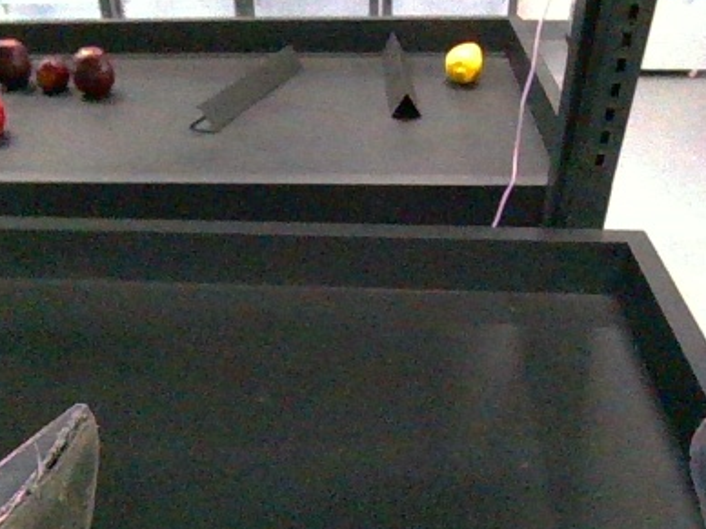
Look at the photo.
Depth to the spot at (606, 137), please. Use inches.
approx. 29.6 in
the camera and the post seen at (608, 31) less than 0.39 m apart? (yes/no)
no
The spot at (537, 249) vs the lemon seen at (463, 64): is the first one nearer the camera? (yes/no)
yes
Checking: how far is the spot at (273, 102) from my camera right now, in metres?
approx. 1.281 m
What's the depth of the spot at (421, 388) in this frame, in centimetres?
approx. 68.7 cm
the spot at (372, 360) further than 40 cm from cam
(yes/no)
yes
